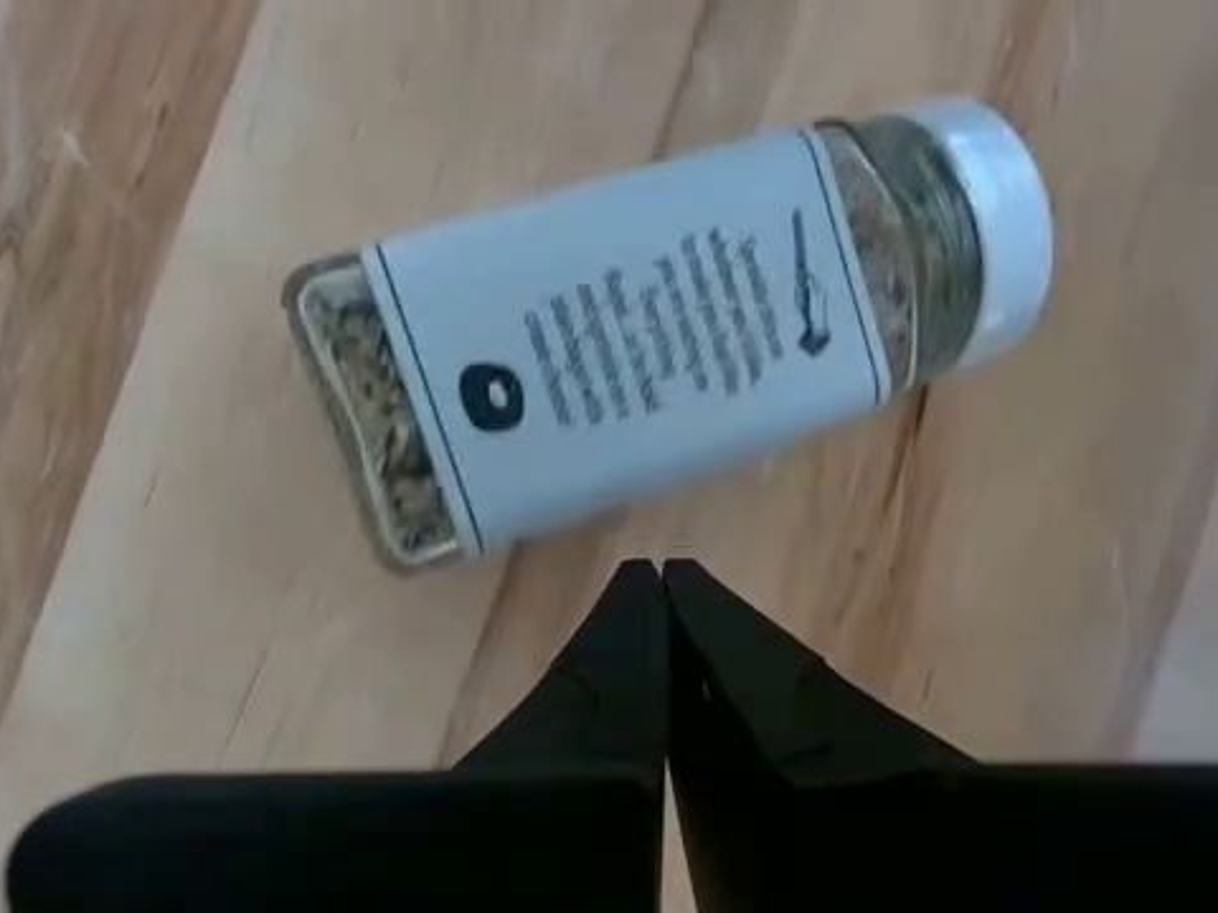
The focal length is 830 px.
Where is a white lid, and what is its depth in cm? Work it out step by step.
Position in the image: (988, 153)
Opposite edges: (961, 98), (1018, 340)
Size in the image = √((1018 - 961)² + (340 - 98)²) = 249 px
Physical size ≈ 3.8 cm
Distance from the camera = focal length · physical size / size in the image = 830 · 3.8 / 249 = 12.7 cm
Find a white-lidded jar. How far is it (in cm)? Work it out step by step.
Position in the image: (605, 338)
Opposite edges: (642, 169), (733, 465)
Size in the image = √((733 - 642)² + (465 - 169)²) = 310 px
Physical size ≈ 4.2 cm
Distance from the camera = focal length · physical size / size in the image = 830 · 4.2 / 310 = 11.2 cm
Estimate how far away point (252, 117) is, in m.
0.135
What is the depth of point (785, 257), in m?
0.112
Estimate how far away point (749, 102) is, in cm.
15.5
